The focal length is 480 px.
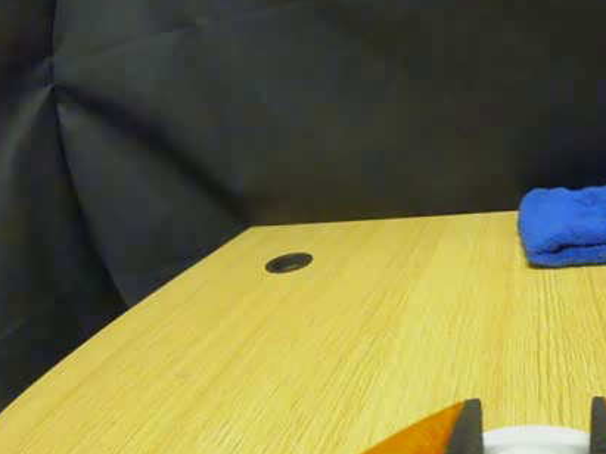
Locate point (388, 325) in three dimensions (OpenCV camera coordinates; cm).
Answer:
(6.7, 9.1, 37.9)

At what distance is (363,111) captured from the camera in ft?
1.880

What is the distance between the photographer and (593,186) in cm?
49.0

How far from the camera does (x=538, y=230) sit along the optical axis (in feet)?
1.417

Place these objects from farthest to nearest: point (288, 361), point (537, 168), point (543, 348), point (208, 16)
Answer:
point (208, 16) > point (537, 168) > point (288, 361) > point (543, 348)

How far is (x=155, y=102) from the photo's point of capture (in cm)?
66.3

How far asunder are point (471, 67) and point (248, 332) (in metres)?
0.397

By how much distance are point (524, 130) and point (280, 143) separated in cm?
32.2

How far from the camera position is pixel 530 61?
0.452 metres

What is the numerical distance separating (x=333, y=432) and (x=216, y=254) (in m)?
0.433

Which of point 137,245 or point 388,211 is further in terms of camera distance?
point 137,245

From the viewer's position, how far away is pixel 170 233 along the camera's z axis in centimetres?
74.5

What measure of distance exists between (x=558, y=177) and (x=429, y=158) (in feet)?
0.537

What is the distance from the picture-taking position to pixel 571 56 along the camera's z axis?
42.6 centimetres

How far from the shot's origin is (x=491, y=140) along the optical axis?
1.712 feet

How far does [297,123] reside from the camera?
618 mm

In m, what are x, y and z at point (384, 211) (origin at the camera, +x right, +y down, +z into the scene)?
(0.110, -0.024, 0.634)

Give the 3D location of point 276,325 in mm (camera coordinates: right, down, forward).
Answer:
(-28, 97, 422)

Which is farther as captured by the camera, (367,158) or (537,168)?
(367,158)

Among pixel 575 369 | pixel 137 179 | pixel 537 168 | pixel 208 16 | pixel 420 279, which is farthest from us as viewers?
pixel 137 179

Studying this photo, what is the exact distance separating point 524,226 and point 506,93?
0.178m

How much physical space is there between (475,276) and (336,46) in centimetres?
35.3

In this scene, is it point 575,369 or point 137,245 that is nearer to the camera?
point 575,369
